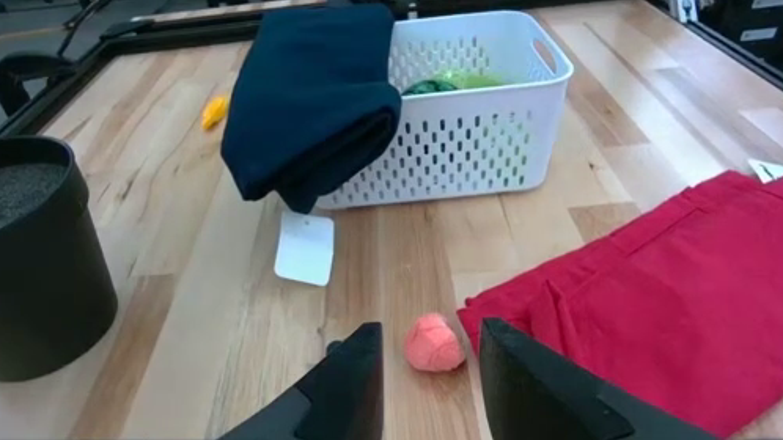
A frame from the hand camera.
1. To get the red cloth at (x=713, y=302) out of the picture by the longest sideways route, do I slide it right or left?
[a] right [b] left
[b] left
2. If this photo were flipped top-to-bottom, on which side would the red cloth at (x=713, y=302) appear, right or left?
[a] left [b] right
[b] right
